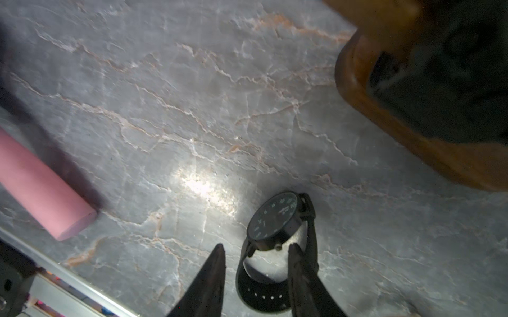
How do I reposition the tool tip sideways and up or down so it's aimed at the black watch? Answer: Right: 0.004 m and down: 0.055 m
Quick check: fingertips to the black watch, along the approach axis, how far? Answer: 0.011 m
